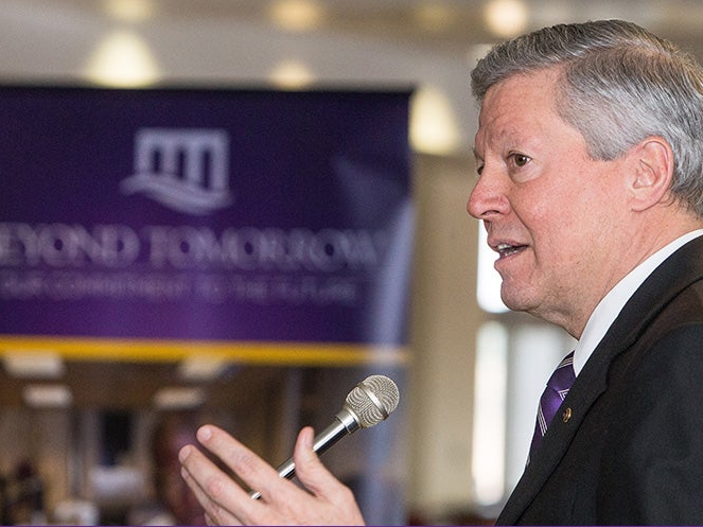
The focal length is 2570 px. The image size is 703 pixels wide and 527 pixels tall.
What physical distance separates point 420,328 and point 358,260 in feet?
31.0

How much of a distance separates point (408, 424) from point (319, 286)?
906cm

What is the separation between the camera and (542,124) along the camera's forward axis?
136 inches

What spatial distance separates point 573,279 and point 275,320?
8571mm

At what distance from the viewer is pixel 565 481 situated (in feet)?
9.67

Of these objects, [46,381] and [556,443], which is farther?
[46,381]

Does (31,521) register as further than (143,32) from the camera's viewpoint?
No

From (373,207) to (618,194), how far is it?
8595 millimetres

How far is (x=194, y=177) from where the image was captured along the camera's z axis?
39.8 ft

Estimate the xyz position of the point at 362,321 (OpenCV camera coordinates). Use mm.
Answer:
(50, 273, 12024)

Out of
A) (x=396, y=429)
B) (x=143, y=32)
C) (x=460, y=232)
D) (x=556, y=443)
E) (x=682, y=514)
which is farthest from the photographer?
(x=460, y=232)

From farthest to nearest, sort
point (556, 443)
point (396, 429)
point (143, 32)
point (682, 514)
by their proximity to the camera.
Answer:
point (143, 32)
point (396, 429)
point (556, 443)
point (682, 514)

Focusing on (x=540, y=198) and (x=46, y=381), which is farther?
(x=46, y=381)

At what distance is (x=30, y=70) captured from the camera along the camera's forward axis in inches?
528

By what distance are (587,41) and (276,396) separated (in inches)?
336

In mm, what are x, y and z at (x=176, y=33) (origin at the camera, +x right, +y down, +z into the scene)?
(-965, -1269, 14184)

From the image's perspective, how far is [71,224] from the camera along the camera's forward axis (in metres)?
11.9

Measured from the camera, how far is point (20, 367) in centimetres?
1186

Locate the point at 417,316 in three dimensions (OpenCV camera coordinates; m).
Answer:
(0.55, 0.44, 21.37)

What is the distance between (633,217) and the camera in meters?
3.44

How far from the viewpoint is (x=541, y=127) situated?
11.3 feet

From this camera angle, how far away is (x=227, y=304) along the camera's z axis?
11989mm

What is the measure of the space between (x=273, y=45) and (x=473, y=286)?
7.48 meters
